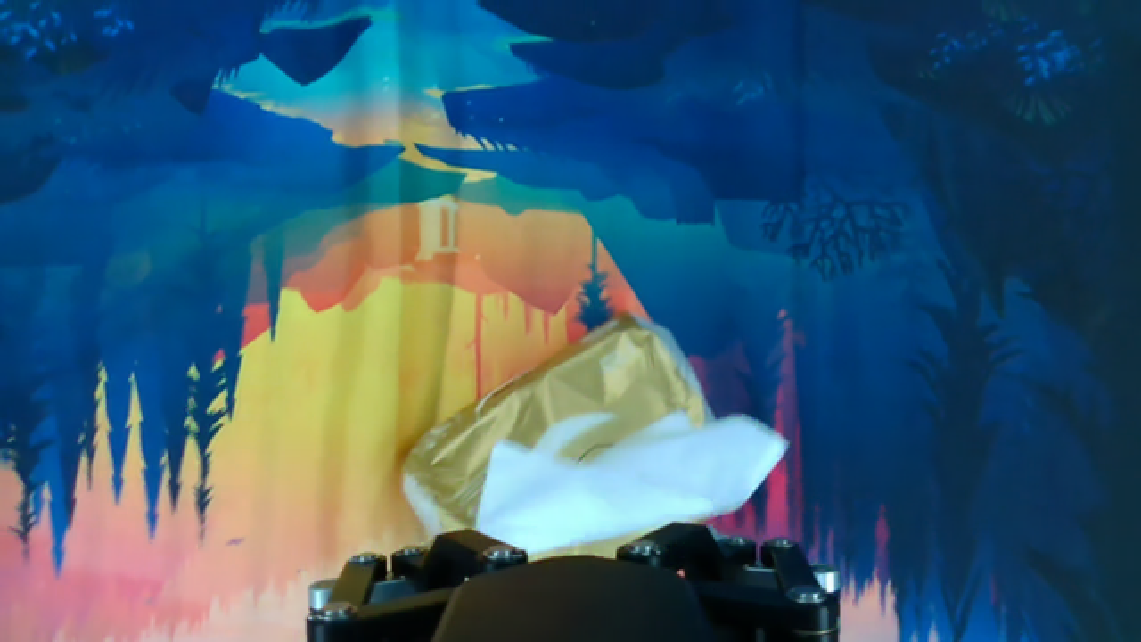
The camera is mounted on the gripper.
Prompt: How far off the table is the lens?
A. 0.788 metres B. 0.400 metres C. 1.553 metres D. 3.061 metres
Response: B

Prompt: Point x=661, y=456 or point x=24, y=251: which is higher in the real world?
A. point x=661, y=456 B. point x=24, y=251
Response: A

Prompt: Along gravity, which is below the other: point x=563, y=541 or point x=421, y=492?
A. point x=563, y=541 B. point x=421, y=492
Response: B

